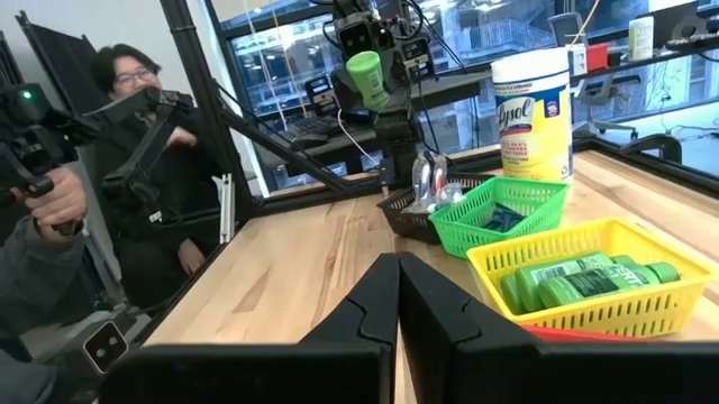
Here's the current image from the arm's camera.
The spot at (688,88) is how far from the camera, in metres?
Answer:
~3.18 metres
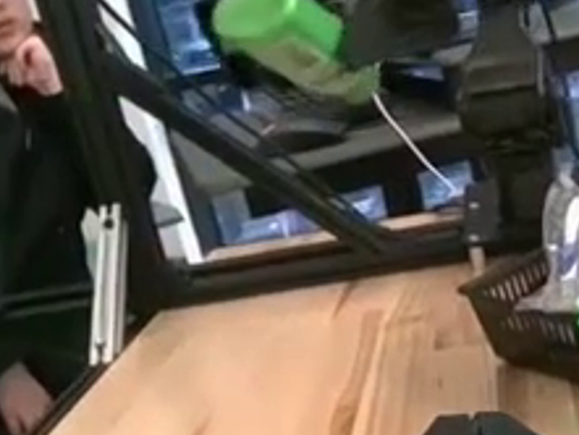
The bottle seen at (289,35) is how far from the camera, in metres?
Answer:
~0.36 metres
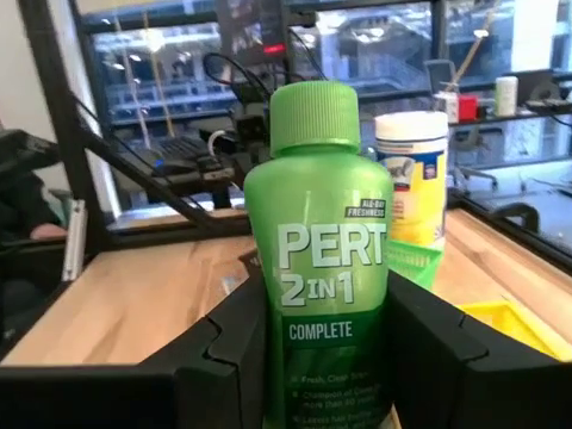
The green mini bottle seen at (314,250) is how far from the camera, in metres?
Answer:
~0.08 metres
